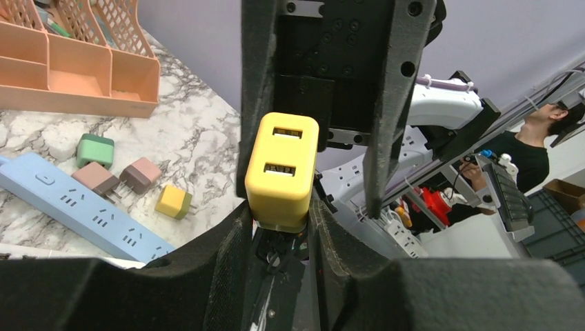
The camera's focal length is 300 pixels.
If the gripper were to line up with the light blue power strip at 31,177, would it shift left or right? Left
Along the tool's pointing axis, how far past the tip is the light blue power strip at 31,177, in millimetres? Roughly 133 millimetres
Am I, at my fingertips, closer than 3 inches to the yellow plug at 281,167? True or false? True
